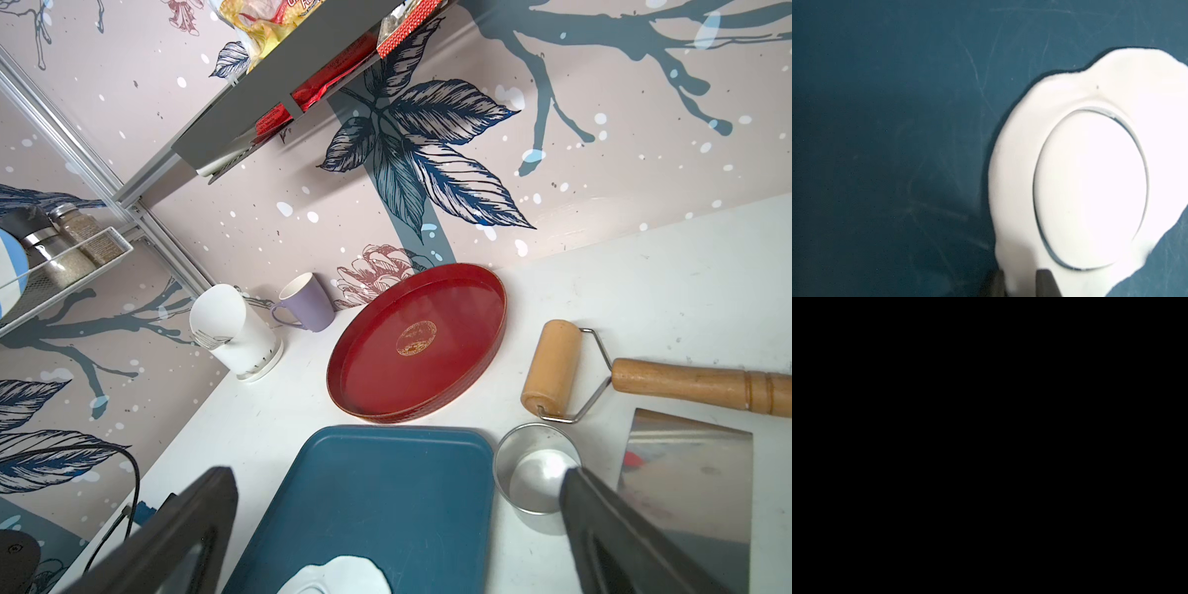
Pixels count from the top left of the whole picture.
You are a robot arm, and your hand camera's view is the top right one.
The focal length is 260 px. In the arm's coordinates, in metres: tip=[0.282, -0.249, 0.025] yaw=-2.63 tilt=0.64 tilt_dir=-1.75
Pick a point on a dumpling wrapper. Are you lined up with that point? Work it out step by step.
Dumpling wrapper: pixel (1092, 188)
Where the gripper would land if lowered vertically: (1023, 279)
Error right in the picture: about 0.035 m
Error up in the picture: about 0.028 m
Picture right, in the arm's axes = (cos(yaw), sin(yaw)) = (cos(-2.63), sin(-2.63)) = (-0.872, -0.490)
Picture up, in the arm's axes = (-sin(yaw), cos(yaw)) = (0.490, -0.872)
Move = error right * picture right + error up * picture up = 0.035 * (-0.872, -0.490) + 0.028 * (0.490, -0.872) = (-0.017, -0.042) m
Goal = tip + move = (0.282, -0.249) + (-0.017, -0.042) = (0.265, -0.291) m
Distance to move = sqrt((-0.017)^2 + (-0.042)^2) = 0.045 m
Lined up (within 0.02 m)? 0.045 >= 0.02, so no
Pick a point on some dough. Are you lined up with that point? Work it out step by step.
Dough: pixel (1171, 117)
Where the gripper would land if lowered vertically: (1023, 279)
Error right in the picture: about 0.087 m
Error up in the picture: about 0.059 m
Picture right, in the arm's axes = (cos(yaw), sin(yaw)) = (cos(-2.63), sin(-2.63)) = (-0.872, -0.490)
Picture up, in the arm's axes = (-sin(yaw), cos(yaw)) = (0.490, -0.872)
Move = error right * picture right + error up * picture up = 0.087 * (-0.872, -0.490) + 0.059 * (0.490, -0.872) = (-0.047, -0.094) m
Goal = tip + move = (0.282, -0.249) + (-0.047, -0.094) = (0.235, -0.343) m
Distance to move = sqrt((-0.047)^2 + (-0.094)^2) = 0.105 m
Lined up (within 0.02 m)? 0.105 >= 0.02, so no
